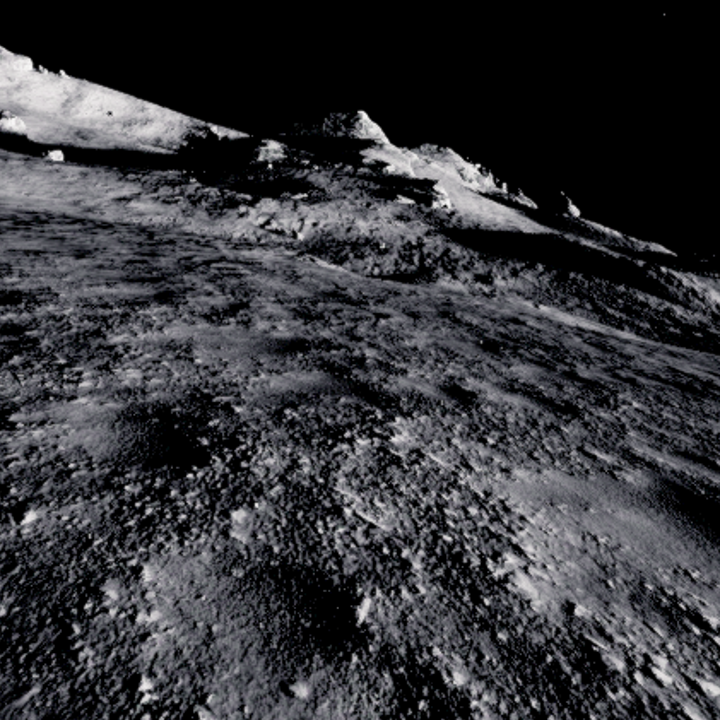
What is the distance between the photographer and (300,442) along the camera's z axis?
10.5ft

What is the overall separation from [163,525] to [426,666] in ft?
3.35

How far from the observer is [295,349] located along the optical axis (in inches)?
238

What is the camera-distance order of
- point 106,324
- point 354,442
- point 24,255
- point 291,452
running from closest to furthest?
point 291,452 → point 354,442 → point 106,324 → point 24,255

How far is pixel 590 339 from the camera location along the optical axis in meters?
13.1

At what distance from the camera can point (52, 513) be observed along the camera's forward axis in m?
1.99

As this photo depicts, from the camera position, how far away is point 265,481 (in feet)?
8.44

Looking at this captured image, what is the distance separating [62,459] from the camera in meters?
2.45

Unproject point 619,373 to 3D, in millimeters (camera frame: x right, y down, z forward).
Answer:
(4074, 160, 8911)

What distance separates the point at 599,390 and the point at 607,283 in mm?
27381

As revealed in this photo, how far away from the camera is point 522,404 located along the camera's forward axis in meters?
5.53

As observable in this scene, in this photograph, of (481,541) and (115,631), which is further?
(481,541)

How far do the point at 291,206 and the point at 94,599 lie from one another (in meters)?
37.7

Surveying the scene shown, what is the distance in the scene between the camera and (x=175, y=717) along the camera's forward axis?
4.13 feet

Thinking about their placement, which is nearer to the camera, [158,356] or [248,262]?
[158,356]

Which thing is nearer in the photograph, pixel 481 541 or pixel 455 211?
pixel 481 541

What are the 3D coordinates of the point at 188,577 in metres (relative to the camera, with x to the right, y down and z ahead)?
(-0.53, 0.66, 1.76)

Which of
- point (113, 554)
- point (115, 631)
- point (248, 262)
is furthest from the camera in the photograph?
point (248, 262)

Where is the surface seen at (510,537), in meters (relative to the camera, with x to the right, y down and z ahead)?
(0.65, 0.76, 2.53)

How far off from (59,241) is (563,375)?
10888mm

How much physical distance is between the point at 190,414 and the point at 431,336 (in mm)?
6115

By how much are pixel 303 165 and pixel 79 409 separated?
197ft

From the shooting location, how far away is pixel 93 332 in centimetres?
503
